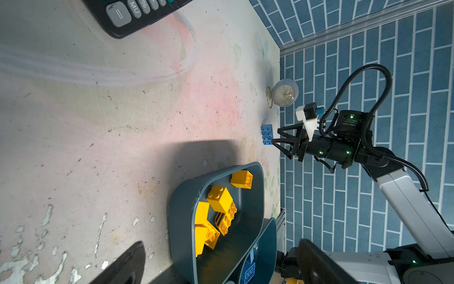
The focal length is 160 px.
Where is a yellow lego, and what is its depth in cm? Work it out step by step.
Position in the image: (242, 178)
Edge pixels: (231, 178), (252, 179)
Apparent size = √((252 − 231)² + (179 − 178)²) = 21 px
Real size ≈ 4.7 cm
Distance = focal length × real size ÷ apparent size = 160 × 4.7 ÷ 21 = 35.8 cm
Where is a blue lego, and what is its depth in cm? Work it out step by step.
Position in the image: (267, 128)
Edge pixels: (266, 124), (268, 145)
Apparent size = √((268 − 266)² + (145 − 124)²) = 21 px
Real size ≈ 6.9 cm
Distance = focal length × real size ÷ apparent size = 160 × 6.9 ÷ 21 = 52.6 cm
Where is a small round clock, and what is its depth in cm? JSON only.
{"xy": [282, 95], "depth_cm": 57.5}
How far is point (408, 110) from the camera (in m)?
0.563
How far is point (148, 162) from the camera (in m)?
0.215
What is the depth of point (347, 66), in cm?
64.4
